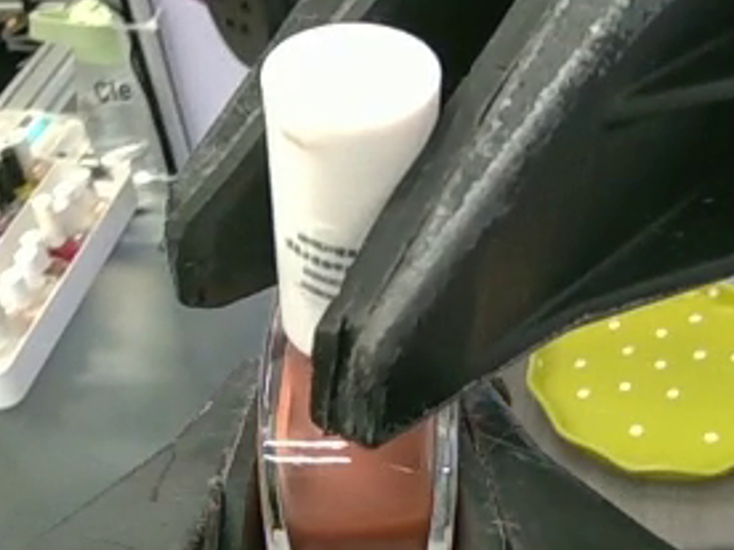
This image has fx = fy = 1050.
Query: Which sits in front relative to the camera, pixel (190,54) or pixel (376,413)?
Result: pixel (376,413)
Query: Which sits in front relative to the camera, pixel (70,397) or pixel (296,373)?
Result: pixel (296,373)
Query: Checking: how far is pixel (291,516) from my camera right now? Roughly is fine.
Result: about 11 centimeters
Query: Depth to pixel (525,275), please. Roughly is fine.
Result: about 10 centimeters
